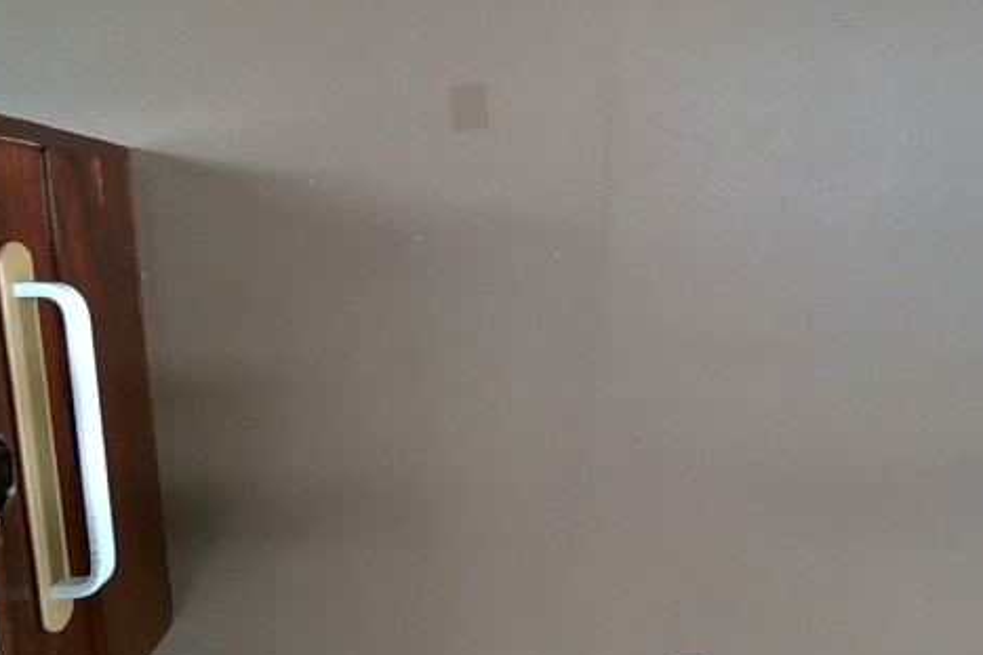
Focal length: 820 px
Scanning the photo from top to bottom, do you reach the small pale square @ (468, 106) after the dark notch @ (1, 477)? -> no
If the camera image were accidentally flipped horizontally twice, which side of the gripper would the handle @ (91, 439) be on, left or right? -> left
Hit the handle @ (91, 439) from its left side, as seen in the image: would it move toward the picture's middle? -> yes
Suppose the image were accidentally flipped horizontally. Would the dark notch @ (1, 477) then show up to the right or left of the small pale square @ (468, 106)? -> right
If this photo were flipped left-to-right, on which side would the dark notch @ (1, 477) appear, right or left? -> right
